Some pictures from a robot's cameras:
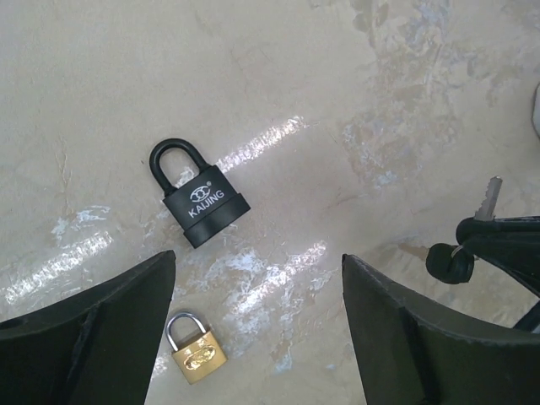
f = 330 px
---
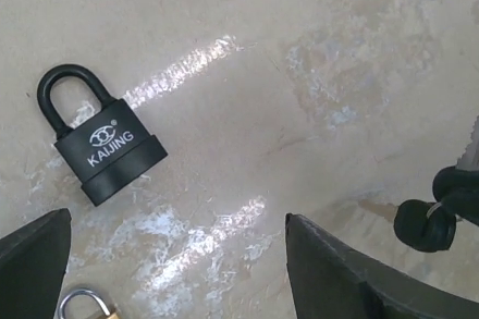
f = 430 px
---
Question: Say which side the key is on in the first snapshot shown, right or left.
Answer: right

